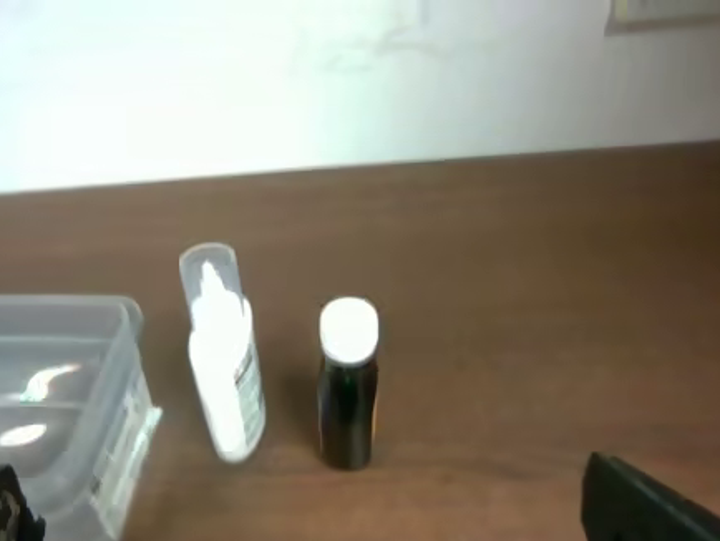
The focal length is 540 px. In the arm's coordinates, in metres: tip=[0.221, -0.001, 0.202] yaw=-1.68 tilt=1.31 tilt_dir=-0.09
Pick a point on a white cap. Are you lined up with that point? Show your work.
White cap: pixel (349, 331)
Where the gripper would land if it went straight down: below the picture
Gap right in the picture ≈ 0.027 m
Gap up in the picture ≈ 0.151 m
Picture right, in the arm's axes = (cos(yaw), sin(yaw)) = (cos(-1.68), sin(-1.68)) = (-0.109, -0.994)
Picture up, in the arm's axes = (-sin(yaw), cos(yaw)) = (0.994, -0.109)
Move = gap right × picture right + gap up × picture up = 0.027 × (-0.109, -0.994) + 0.151 × (0.994, -0.109) = (0.147, -0.043) m
Goal = tip + move = (0.221, -0.001) + (0.147, -0.043) = (0.368, -0.044) m
Length of the move = √(0.147² + (-0.043)²) = 0.153 m
Lined up (within 0.02 m)? 0.153 ≥ 0.02, so no
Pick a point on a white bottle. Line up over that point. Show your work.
White bottle: pixel (223, 352)
Where the gripper would land if it went straight down: below the picture
Gap right in the picture ≈ -0.040 m
Gap up in the picture ≈ 0.152 m
Picture right, in the arm's axes = (cos(yaw), sin(yaw)) = (cos(-1.68), sin(-1.68)) = (-0.109, -0.994)
Picture up, in the arm's axes = (-sin(yaw), cos(yaw)) = (0.994, -0.109)
Move = gap right × picture right + gap up × picture up = -0.040 × (-0.109, -0.994) + 0.152 × (0.994, -0.109) = (0.155, 0.023) m
Goal = tip + move = (0.221, -0.001) + (0.155, 0.023) = (0.376, 0.022) m
Length of the move = √(0.155² + 0.023²) = 0.157 m
Lined up before the move (within 0.02 m)? 0.157 ≥ 0.02, so no
